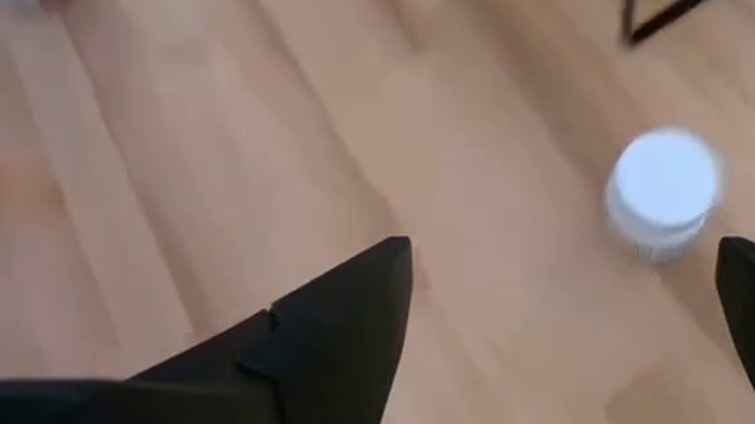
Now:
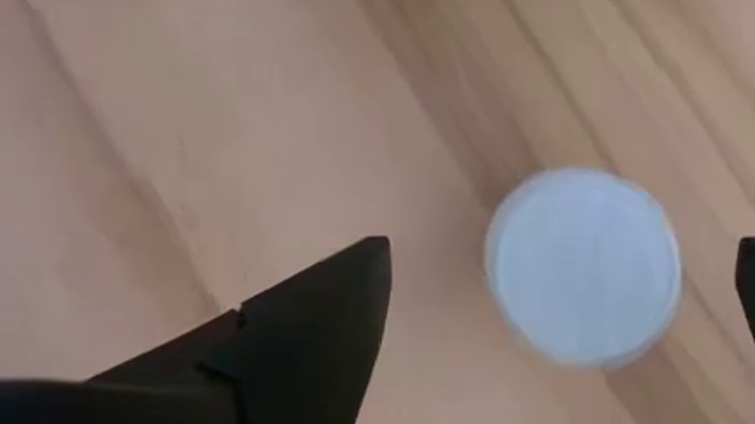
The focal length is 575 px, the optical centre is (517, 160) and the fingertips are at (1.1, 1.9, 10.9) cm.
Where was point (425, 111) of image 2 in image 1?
[557, 147]
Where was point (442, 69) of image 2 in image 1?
[567, 121]
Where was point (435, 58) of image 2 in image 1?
[562, 115]
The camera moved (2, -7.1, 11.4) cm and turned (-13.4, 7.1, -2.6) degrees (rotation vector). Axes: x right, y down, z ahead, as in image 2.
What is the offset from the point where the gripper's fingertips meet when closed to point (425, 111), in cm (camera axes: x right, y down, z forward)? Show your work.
Same point in image 1: (557, 147)
Lens distortion: small
Corrected for the turn = (557, 147) rotated by (13.4, -7.1, 2.6) degrees = (489, 9)
Shift in y = 9 - 111 = -102 px
Pixels from centre = 9 - 160 = -151 px
Depth = (focal length * move down - pixels from centre * move ahead) / shift = (575 * (-7.1) - (-151) * 11.4) / (-102) = (-4082.5 - (-1721.4)) / (-102) = -2361.1 / (-102) = 23.1 cm
Right of the camera = (x - centre x) * depth / focal length = (425 - 517) * 23.1 / 575 = -3.7 cm
Down from the camera = (y - centre y) * depth / focal length = (111 - 160) * 23.1 / 575 = -2.0 cm
From the fingertips = (right, down, depth) - fingertips = (-3.7, -2.0, 23.1) - (1.1, 1.9, 10.9) = (-4.8, -3.9, 12.2) cm
Would closing now pinch that exact spot? no
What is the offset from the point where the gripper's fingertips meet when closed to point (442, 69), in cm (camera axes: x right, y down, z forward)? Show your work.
Same point in image 1: (567, 121)
Lens distortion: small
Corrected for the turn = (567, 121) rotated by (13.4, -7.1, 2.6) degrees = (501, -18)
Shift in y = -18 - 69 = -87 px
Pixels from centre = -18 - 160 = -178 px
Depth = (focal length * move down - pixels from centre * move ahead) / shift = (575 * (-7.1) - (-178) * 11.4) / (-87) = (-4082.5 - (-2029.2)) / (-87) = -2053.3 / (-87) = 23.6 cm
Right of the camera = (x - centre x) * depth / focal length = (442 - 517) * 23.6 / 575 = -3.1 cm
Down from the camera = (y - centre y) * depth / focal length = (69 - 160) * 23.6 / 575 = -3.7 cm
From the fingertips = (right, down, depth) - fingertips = (-3.1, -3.7, 23.6) - (1.1, 1.9, 10.9) = (-4.2, -5.6, 12.7) cm
Would closing now pinch that exact spot? no
